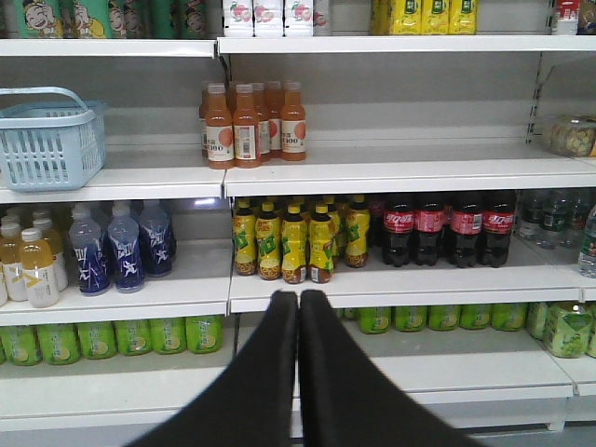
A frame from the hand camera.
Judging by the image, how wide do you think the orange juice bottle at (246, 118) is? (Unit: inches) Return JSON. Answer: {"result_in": 2.3}
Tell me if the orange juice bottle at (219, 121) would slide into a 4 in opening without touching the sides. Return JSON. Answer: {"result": true}
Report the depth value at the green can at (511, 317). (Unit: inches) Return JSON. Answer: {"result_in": 54.4}
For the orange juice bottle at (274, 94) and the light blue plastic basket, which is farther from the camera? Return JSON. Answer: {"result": "orange juice bottle"}
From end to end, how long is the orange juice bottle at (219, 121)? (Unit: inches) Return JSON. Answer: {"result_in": 7.7}
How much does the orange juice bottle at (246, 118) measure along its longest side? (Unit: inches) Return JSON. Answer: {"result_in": 7.7}
